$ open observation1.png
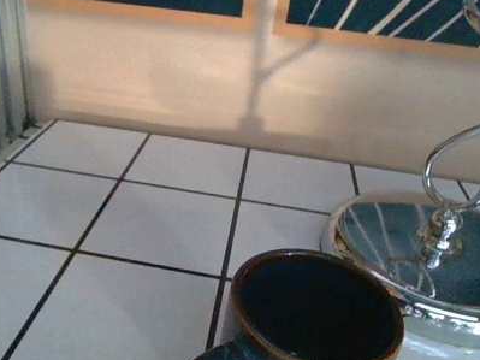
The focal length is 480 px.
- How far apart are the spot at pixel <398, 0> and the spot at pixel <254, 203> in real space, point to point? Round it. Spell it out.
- Nine inches
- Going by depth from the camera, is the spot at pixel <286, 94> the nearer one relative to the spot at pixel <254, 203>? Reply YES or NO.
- NO
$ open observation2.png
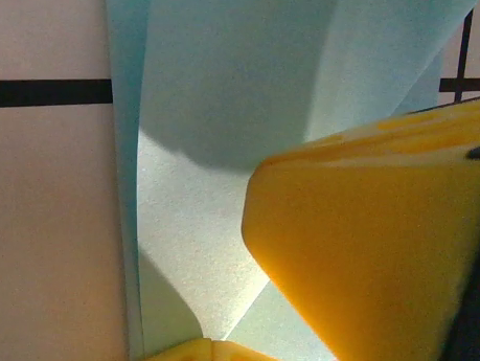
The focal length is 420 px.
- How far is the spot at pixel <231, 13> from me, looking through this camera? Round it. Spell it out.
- Three inches
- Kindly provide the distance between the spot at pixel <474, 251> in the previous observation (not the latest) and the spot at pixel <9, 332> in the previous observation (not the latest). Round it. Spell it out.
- Twelve inches
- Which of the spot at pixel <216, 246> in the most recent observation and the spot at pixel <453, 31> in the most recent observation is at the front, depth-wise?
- The spot at pixel <216, 246> in the most recent observation
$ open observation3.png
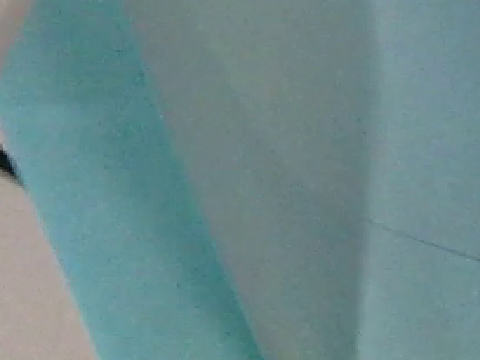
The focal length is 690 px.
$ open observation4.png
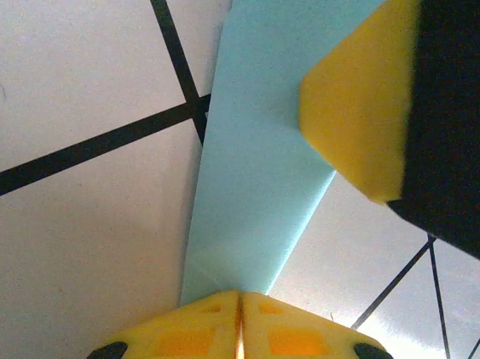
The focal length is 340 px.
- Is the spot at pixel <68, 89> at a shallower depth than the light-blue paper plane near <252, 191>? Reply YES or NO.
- YES
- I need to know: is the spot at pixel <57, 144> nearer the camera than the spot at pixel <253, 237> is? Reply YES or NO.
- YES
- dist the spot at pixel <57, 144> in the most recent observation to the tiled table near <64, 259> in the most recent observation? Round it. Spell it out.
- One inch
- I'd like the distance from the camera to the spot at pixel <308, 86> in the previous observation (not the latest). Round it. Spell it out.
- Four inches
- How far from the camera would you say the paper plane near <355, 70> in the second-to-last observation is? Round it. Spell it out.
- Four inches
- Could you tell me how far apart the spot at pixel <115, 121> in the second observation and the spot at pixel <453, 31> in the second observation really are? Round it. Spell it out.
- Four inches
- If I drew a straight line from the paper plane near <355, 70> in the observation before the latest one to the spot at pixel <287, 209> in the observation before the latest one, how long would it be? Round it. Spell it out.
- One inch
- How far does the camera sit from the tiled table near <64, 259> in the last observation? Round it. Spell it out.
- Three inches
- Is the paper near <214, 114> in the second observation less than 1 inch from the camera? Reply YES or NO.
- NO
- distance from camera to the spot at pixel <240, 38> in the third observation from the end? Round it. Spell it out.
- Three inches
